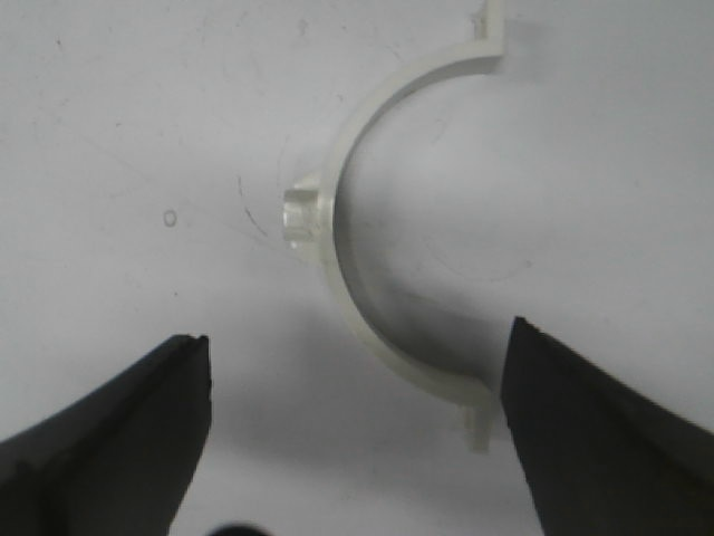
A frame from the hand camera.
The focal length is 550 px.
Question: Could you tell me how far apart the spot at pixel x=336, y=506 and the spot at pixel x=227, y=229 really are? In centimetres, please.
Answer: 10.9 centimetres

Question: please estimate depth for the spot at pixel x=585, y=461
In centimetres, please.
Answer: 8.6 centimetres

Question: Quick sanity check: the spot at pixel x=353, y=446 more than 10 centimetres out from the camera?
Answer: yep

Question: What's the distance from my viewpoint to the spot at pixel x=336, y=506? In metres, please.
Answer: 0.201 metres

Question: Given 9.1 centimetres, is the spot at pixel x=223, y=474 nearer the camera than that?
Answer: nope

